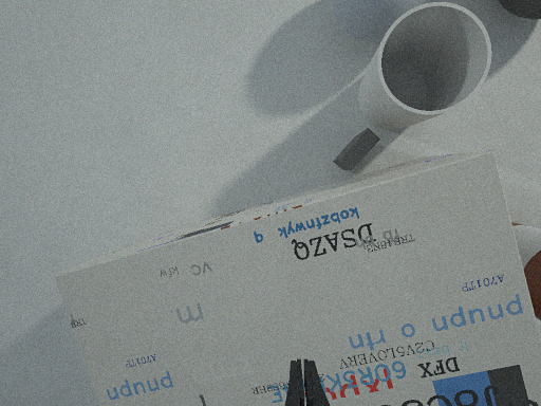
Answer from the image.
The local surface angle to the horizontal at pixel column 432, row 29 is 90°.
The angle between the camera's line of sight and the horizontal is 80°.
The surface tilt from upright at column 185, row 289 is 90°.
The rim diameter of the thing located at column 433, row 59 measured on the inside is 0.045 m.
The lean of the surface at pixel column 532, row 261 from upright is 1°.
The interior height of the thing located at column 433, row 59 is 0.073 m.
